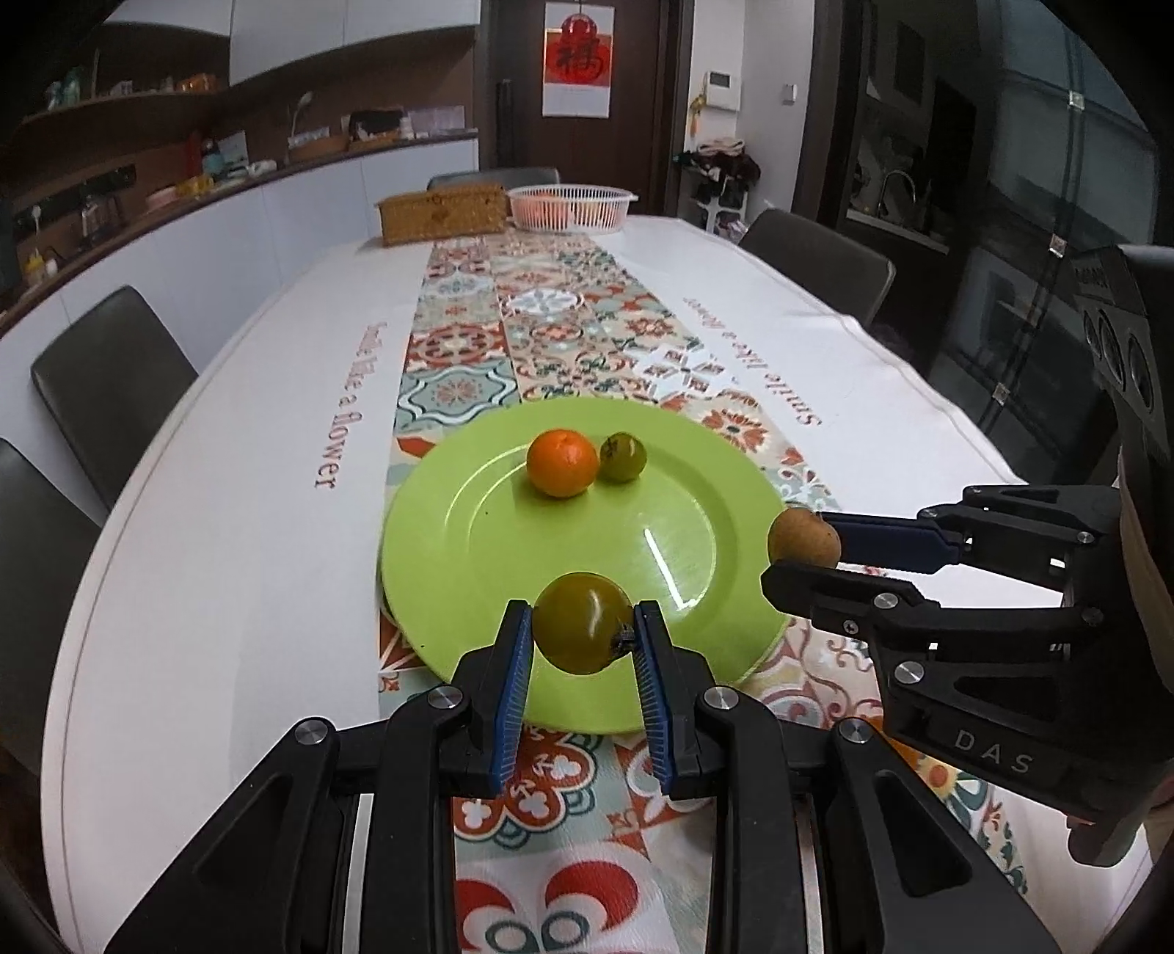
Prompt: Can you estimate how wide the small green fruit at (x=622, y=456) actually is, in centimetres? Use a full sentence.
Response: The real-world width of the small green fruit at (x=622, y=456) is close to 2.8 cm.

Prompt: Which lies at a shorter distance from the camera: the brown round fruit at (x=804, y=539) or the green plate at (x=470, y=558)? Use a full sentence.
Response: Checking the brown round fruit at (x=804, y=539) against the green plate at (x=470, y=558), the one with less depth is the brown round fruit.

Prompt: Tell me: the white basket at (x=571, y=206) or the small green fruit at (x=622, y=456), which is nearer the camera? Use a full sentence.
Response: Between the white basket at (x=571, y=206) and the small green fruit at (x=622, y=456), the one more in the foreground is the small green fruit.

Prompt: If you measured from the camera, would the wicker box at (x=442, y=212) or the larger green fruit at (x=584, y=622) be closer? Use a full sentence.
Response: In the comparison between the wicker box at (x=442, y=212) and the larger green fruit at (x=584, y=622), the closer to the camera is the larger green fruit.

